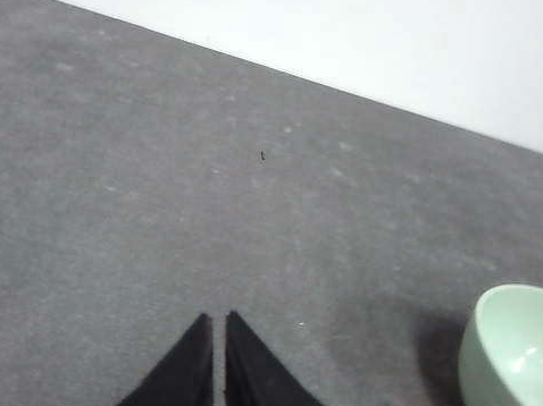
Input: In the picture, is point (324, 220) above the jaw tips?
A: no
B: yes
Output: B
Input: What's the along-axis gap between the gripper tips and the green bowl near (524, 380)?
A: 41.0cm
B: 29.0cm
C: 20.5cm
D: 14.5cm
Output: D
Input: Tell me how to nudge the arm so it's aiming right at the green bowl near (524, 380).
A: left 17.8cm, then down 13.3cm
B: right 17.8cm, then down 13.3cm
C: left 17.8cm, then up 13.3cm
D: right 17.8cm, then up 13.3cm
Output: B
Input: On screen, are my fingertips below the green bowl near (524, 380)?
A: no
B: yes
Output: A
